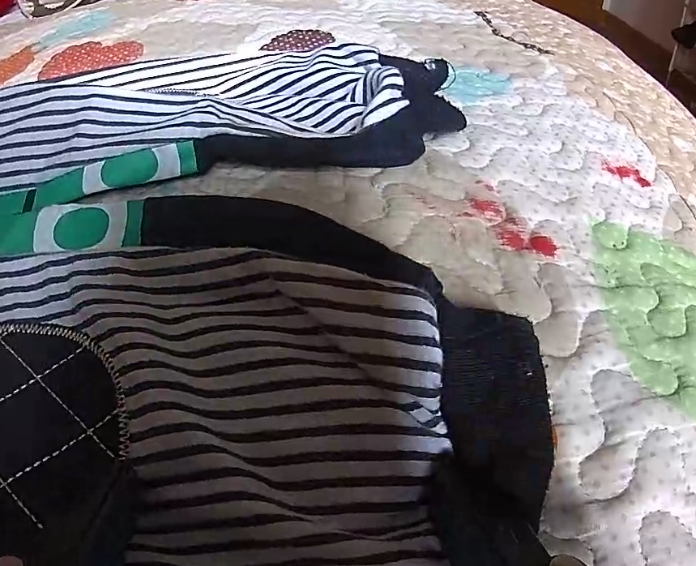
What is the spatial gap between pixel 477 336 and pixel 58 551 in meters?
0.100

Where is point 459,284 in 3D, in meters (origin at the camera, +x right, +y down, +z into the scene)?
(0.035, 0.000, 0.153)

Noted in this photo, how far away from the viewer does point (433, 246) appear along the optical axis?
164mm

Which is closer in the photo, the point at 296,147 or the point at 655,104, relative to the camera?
the point at 296,147

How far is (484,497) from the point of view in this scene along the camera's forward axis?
9.2cm

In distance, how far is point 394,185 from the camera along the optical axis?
18.9 cm

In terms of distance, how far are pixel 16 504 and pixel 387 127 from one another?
17.2cm

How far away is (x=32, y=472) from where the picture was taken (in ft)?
0.335

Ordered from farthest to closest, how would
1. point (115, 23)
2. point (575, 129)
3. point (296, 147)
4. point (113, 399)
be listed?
point (115, 23) > point (575, 129) > point (296, 147) > point (113, 399)

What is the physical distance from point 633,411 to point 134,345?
142 mm

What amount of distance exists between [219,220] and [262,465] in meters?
0.078

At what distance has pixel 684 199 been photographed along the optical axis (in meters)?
0.197

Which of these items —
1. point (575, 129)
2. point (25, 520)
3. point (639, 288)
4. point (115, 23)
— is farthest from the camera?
point (115, 23)

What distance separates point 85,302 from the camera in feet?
0.459

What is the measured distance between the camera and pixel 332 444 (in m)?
0.110

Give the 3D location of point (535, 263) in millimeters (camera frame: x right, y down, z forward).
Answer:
(64, -7, 161)

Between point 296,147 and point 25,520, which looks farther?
point 296,147

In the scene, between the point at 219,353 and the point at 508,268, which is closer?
the point at 219,353

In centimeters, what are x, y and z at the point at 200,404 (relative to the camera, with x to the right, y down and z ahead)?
(-3.6, 3.0, 11.6)

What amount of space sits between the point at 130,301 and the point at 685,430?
169 mm

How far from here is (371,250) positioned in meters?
0.138

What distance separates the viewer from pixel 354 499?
0.336ft

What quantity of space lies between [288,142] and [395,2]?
0.299m
